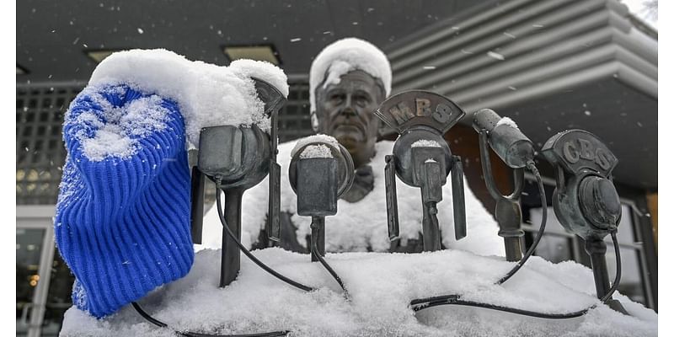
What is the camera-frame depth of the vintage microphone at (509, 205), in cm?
72.6
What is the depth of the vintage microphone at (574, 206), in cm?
68.9
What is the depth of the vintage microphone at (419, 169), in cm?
71.1
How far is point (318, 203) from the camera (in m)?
0.641
